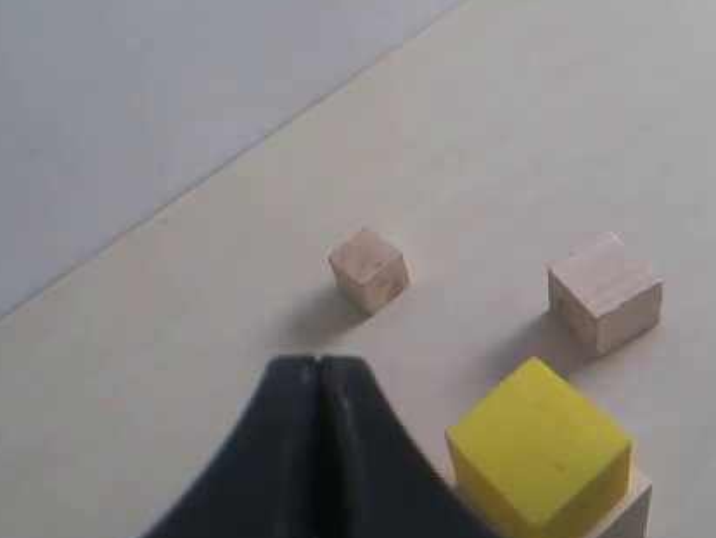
Question: In image coordinates where x increases rightward, what sign, positive or negative, does the horizontal displacement from the small wood cube at pixel column 367, row 265 to the small wooden cube at pixel column 606, row 291 have?
Answer: positive

Question: If the small wooden cube at pixel column 606, row 291 were knocked directly away from the small wood cube at pixel column 367, row 265, would it slide toward the left or right edge of the picture?
Answer: right

Question: Suppose the bright yellow cube at pixel column 540, row 457 gets nudged to the right in the picture; would it end up more centred?
Answer: no

